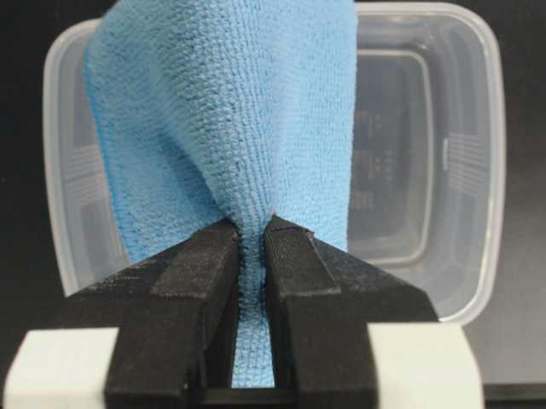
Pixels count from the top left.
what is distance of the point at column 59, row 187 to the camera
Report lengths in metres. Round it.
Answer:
0.26 metres.
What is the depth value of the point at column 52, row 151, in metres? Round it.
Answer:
0.26 metres.
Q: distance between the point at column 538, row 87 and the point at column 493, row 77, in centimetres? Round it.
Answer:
7 centimetres.
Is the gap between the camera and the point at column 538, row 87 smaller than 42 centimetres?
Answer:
Yes.
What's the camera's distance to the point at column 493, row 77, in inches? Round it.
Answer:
10 inches.
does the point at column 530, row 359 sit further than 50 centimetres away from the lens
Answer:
No.
